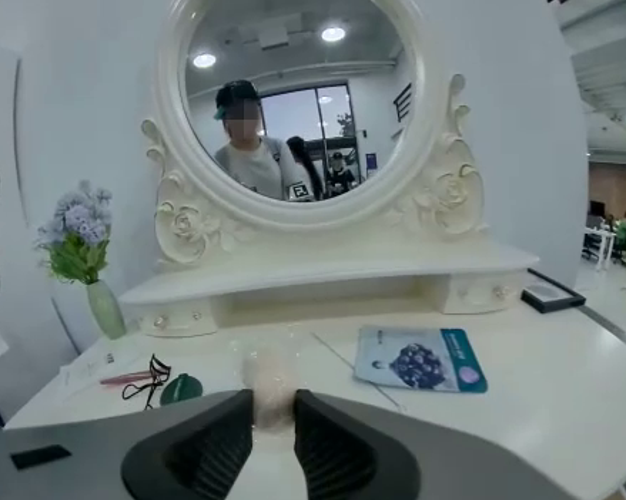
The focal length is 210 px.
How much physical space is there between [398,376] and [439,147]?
1.227ft

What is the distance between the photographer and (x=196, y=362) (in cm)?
24.9

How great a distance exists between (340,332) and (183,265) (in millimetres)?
341

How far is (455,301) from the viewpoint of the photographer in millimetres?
306

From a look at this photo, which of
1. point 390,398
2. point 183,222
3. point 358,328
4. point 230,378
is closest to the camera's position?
point 390,398

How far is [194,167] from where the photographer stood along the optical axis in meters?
0.355

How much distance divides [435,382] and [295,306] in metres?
0.264

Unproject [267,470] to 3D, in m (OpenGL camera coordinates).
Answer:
(-0.031, -0.173, -0.114)

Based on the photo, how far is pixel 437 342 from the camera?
249 mm

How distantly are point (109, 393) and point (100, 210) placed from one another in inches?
11.82

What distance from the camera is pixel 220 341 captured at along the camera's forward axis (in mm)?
299

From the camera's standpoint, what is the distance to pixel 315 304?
0.396 m

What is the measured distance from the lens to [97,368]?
215 mm

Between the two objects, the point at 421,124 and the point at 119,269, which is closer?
the point at 421,124

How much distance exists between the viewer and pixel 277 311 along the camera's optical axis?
382mm

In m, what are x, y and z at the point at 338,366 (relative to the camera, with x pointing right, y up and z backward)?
(0.034, -0.138, -0.234)

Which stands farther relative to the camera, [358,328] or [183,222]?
[183,222]

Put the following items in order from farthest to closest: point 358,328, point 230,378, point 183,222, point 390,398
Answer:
point 183,222 → point 358,328 → point 230,378 → point 390,398

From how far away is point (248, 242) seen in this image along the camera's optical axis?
39.6 centimetres

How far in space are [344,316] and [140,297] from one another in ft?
1.159

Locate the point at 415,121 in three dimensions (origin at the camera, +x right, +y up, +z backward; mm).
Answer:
(182, 228, -349)

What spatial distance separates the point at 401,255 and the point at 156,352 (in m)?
0.448

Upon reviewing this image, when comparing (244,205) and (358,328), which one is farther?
(244,205)
